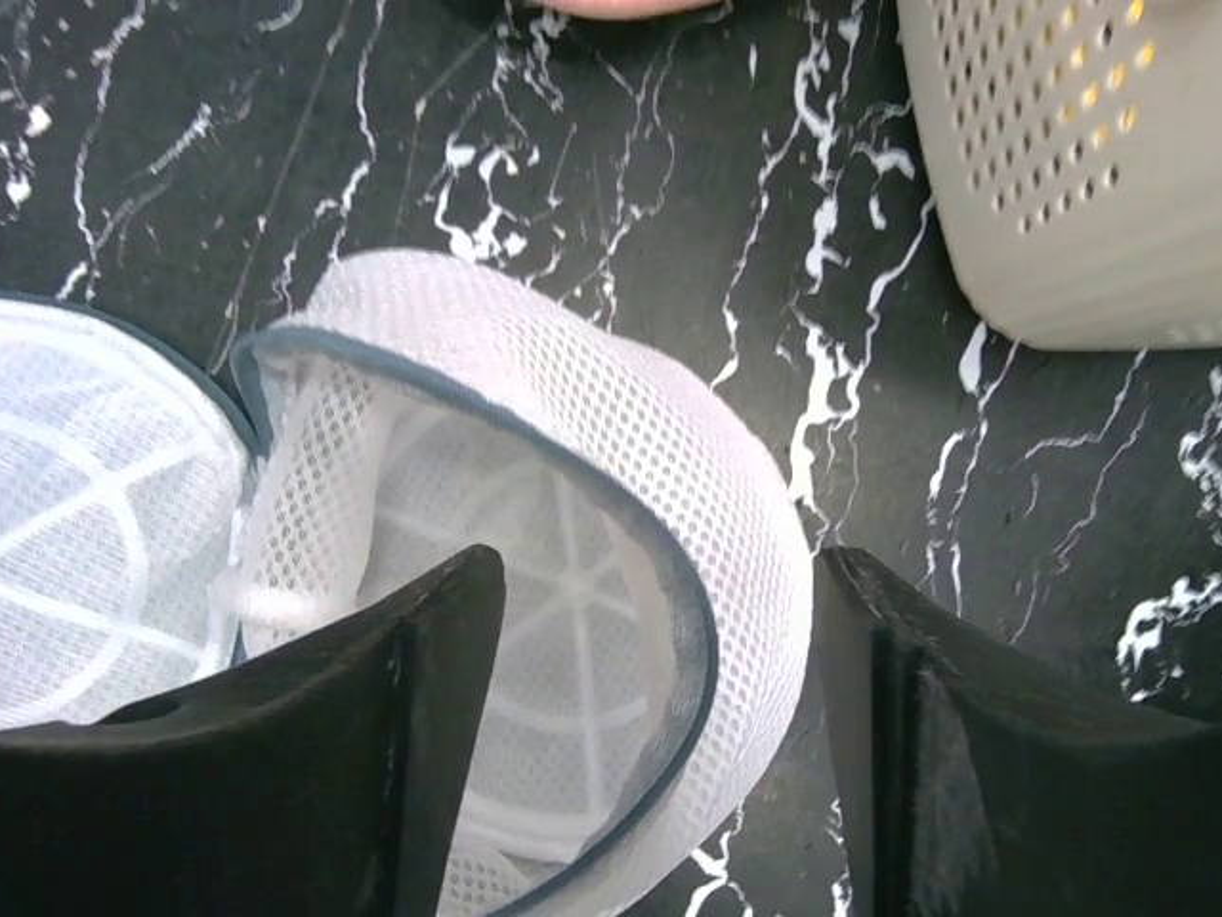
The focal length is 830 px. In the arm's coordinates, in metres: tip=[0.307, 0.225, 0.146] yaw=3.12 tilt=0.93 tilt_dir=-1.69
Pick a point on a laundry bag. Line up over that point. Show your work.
Laundry bag: at (130, 524)
Going straight down, the gripper lands at: (616, 535)
Error right in the image ≈ -0.150 m
Error up in the image ≈ 0.004 m
Image right, in the arm's axes = (cos(yaw), sin(yaw)) = (cos(3.12), sin(3.12)) = (-1.000, 0.022)
Image up, in the arm's axes = (-sin(yaw), cos(yaw)) = (-0.022, -1.000)
Move = error right · image right + error up · image up = -0.150 · (-1.000, 0.022) + 0.004 · (-0.022, -1.000) = (0.150, -0.007) m
Target = tip + move = (0.307, 0.225) + (0.150, -0.007) = (0.457, 0.218) m
Length of the move = √(0.150² + (-0.007)²) = 0.150 m
Lined up already (within 0.02 m)? 0.150 ≥ 0.02, so no
